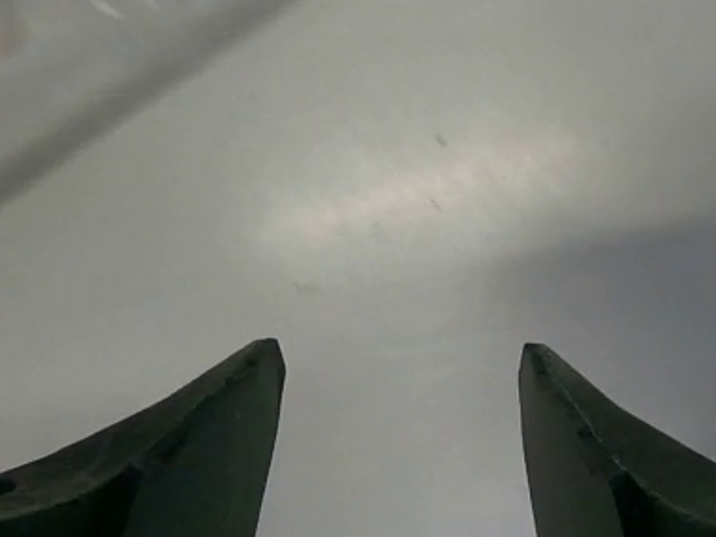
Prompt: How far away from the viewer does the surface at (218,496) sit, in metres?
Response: It's roughly 0.111 metres from the lens.

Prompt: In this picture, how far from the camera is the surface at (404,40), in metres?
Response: Maybe 0.267 metres.

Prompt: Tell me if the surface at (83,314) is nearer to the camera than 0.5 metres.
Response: yep

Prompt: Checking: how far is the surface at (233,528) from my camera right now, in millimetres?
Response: Around 120 millimetres.

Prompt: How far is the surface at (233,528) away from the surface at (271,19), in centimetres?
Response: Looks like 21.4 centimetres.

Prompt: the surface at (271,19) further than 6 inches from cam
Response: yep

